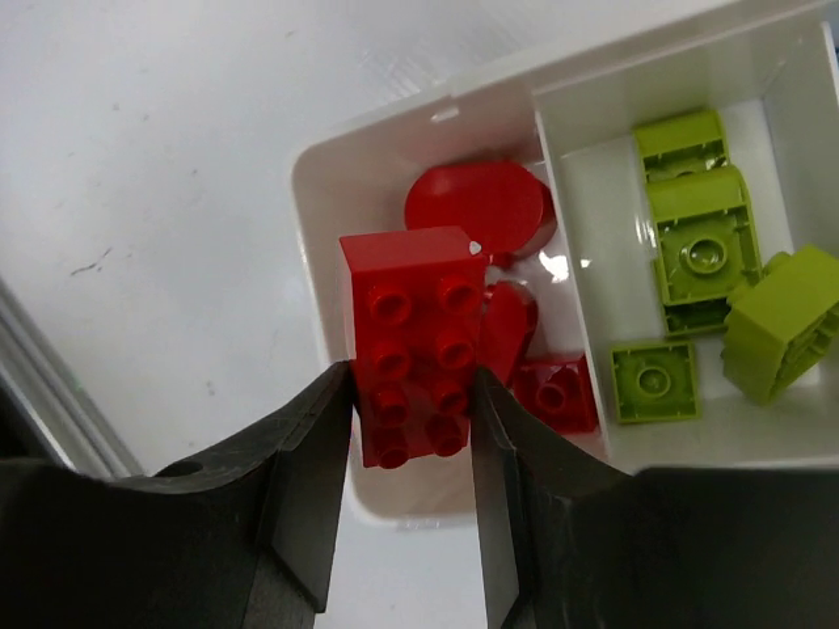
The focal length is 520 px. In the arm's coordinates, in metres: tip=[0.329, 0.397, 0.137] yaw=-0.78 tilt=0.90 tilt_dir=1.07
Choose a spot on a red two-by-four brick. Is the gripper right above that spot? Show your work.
Red two-by-four brick: pixel (413, 328)
Where the gripper would land: (410, 376)
Error right in the image ≈ 0.011 m
Error up in the image ≈ 0.015 m
Image right, in the arm's axes = (cos(yaw), sin(yaw)) = (cos(-0.78), sin(-0.78)) = (0.711, -0.703)
Image up, in the arm's axes = (-sin(yaw), cos(yaw)) = (0.703, 0.711)
Move = error right × image right + error up × image up = 0.011 × (0.711, -0.703) + 0.015 × (0.703, 0.711) = (0.018, 0.003) m
Goal = tip + move = (0.329, 0.397) + (0.018, 0.003) = (0.347, 0.400) m
Length of the move = √(0.018² + 0.003²) = 0.018 m
Lined up (within 0.02 m)? 0.018 < 0.02, so yes
